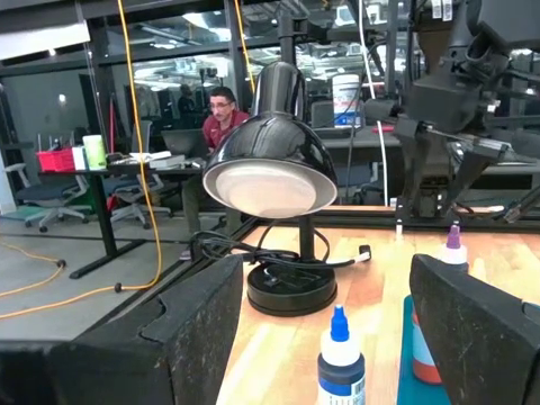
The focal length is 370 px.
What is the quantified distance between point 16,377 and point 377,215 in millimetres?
805

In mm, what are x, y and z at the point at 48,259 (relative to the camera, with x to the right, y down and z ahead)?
(-1789, 462, 3071)

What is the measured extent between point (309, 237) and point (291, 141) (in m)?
0.23

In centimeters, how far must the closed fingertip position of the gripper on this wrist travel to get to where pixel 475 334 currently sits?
4.5

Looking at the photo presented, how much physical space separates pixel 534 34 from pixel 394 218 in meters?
0.54

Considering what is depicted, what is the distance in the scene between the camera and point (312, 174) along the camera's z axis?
1.124 ft

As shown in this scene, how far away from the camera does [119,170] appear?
91.91 inches

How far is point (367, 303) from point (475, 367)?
43.3 centimetres

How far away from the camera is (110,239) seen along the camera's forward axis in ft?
9.47

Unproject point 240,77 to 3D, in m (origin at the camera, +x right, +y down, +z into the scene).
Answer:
(-0.265, -1.139, 3.341)

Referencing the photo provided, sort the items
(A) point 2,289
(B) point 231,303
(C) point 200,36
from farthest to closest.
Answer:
(C) point 200,36, (A) point 2,289, (B) point 231,303

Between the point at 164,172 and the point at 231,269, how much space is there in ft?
7.32

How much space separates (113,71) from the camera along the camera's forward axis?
3.86 meters

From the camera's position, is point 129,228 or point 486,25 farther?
point 129,228

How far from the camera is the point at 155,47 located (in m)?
3.77

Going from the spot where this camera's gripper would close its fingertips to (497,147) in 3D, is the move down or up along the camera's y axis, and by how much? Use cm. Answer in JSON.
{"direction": "up", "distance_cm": 7.0}

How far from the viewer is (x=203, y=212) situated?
3.21 m

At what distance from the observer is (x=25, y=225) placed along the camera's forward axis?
4.16m

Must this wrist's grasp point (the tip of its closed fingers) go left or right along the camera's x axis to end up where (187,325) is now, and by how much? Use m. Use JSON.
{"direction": "left", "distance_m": 0.033}

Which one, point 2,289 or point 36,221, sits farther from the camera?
point 36,221

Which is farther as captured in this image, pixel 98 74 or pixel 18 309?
pixel 98 74

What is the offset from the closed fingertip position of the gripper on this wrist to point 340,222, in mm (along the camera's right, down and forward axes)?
(137, 23, 682)

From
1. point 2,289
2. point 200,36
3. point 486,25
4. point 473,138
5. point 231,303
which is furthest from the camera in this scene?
point 200,36

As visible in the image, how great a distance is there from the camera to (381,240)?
69.4 cm

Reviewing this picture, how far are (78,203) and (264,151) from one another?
428.5 cm

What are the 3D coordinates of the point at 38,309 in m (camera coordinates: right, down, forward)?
(-1.392, 0.649, 2.282)

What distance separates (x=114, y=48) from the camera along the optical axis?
12.478 ft
